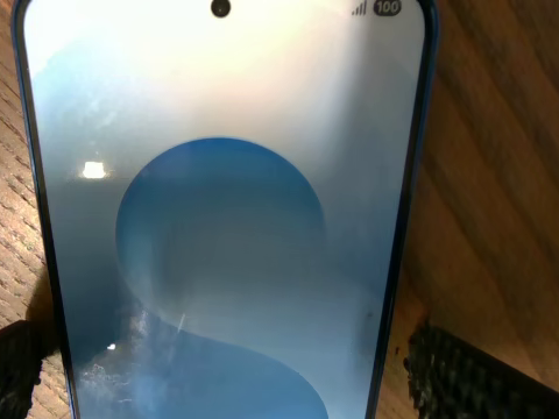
claw tip to the phone near (226, 111) distance: 5.8 cm
